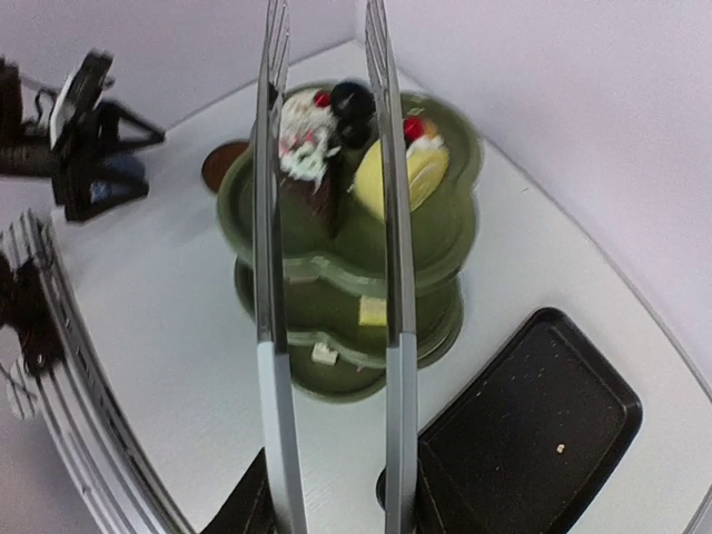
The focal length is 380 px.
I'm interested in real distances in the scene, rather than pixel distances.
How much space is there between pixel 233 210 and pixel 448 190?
15.1 cm

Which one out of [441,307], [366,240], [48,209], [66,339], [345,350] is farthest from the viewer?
[48,209]

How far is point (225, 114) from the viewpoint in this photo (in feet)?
2.075

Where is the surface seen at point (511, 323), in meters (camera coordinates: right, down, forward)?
(0.221, 0.075, 0.483)

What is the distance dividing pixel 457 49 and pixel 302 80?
29.7 cm

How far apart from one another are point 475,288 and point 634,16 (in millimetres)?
420

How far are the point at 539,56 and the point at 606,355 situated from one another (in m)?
0.445

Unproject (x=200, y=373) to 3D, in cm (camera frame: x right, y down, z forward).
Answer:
(-18.7, 13.4, 45.0)

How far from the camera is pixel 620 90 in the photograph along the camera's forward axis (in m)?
0.373

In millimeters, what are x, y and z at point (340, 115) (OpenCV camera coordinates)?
(-4, -90, 213)

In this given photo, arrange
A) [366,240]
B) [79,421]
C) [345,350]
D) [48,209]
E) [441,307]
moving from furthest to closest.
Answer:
[48,209] > [79,421] > [441,307] > [345,350] > [366,240]

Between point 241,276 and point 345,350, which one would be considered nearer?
point 345,350

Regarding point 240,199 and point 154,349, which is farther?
point 154,349

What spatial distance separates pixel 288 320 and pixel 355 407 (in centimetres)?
16.4

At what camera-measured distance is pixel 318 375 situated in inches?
17.57

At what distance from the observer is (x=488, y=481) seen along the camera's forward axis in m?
0.398

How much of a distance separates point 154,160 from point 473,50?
1.870 ft

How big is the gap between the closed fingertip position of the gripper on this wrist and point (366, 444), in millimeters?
363

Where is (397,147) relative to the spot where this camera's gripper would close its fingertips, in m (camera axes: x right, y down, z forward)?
(0.014, -0.083, 0.002)

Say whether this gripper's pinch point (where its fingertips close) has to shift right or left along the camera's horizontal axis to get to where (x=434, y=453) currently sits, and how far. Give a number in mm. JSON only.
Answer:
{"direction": "right", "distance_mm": 104}

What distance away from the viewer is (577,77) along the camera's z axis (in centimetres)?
41.5

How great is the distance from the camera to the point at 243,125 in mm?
620

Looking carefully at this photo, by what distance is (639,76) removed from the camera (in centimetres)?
33.8

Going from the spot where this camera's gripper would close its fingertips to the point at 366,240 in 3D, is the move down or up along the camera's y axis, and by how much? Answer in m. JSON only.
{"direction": "up", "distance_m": 0.070}

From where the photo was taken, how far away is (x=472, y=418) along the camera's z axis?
0.431 meters

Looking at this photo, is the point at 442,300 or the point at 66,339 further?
the point at 66,339

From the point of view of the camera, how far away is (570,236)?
540mm
